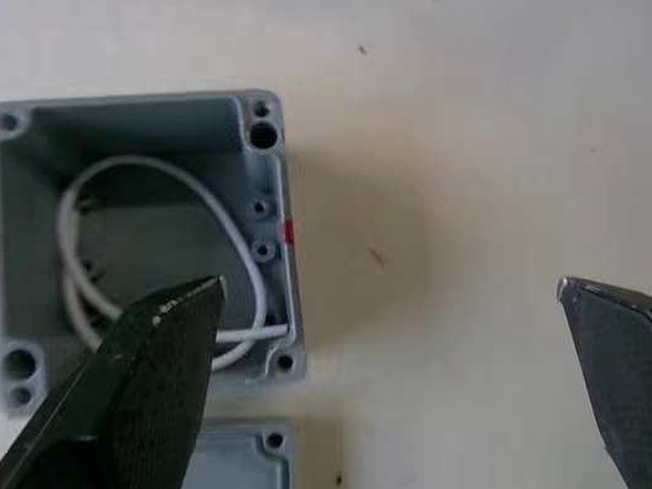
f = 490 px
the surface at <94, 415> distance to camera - 58 millimeters.
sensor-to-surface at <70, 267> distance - 148 millimeters.
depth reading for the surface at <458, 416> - 152 millimeters.
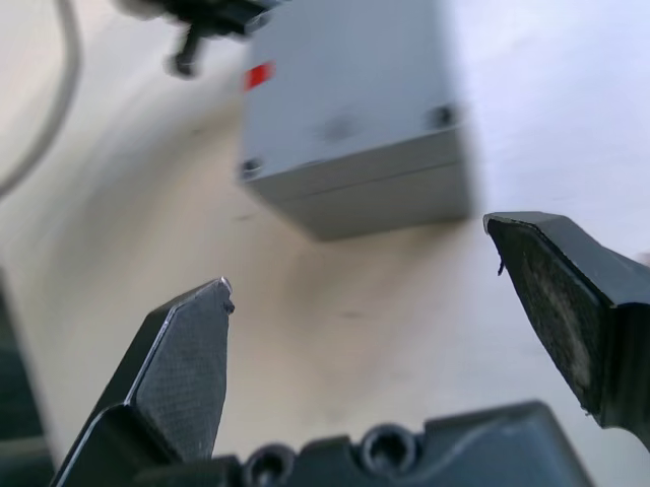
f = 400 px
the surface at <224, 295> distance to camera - 103 millimeters.
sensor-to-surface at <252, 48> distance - 159 millimeters.
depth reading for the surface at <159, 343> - 73 millimeters.
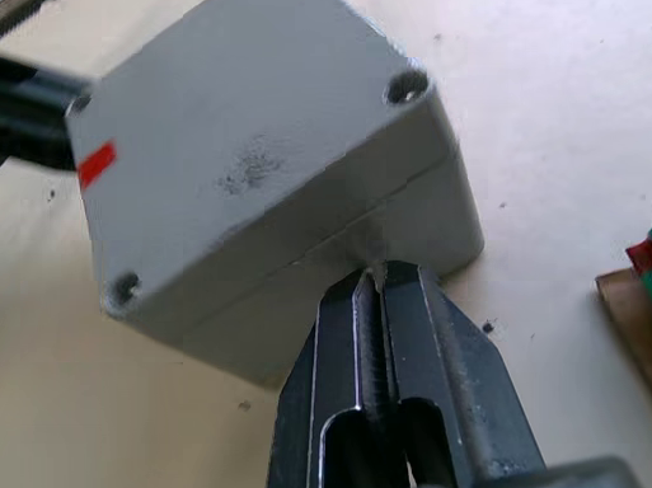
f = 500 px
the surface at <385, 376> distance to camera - 73 millimeters.
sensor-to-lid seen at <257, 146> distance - 90 millimeters.
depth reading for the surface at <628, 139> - 129 millimeters.
